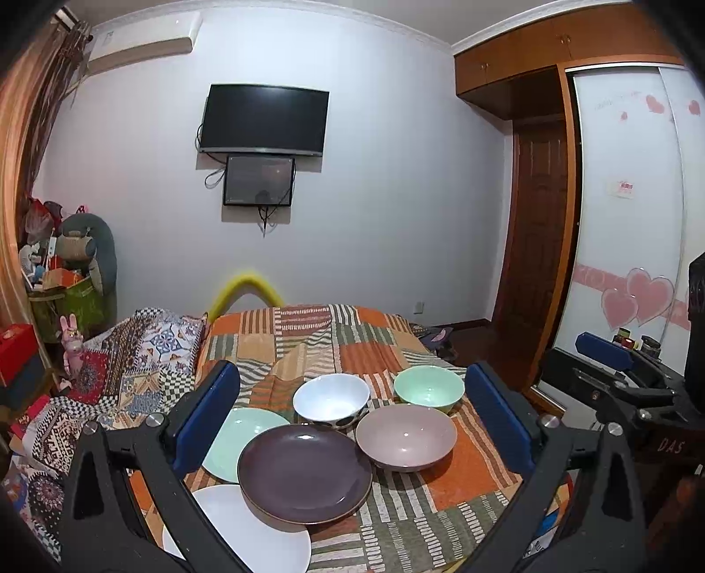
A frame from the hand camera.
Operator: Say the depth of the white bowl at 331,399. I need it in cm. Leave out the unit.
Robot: 51.0
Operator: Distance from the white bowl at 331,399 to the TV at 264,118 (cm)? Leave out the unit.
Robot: 146.5
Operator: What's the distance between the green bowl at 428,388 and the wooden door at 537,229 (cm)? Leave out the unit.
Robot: 199.4
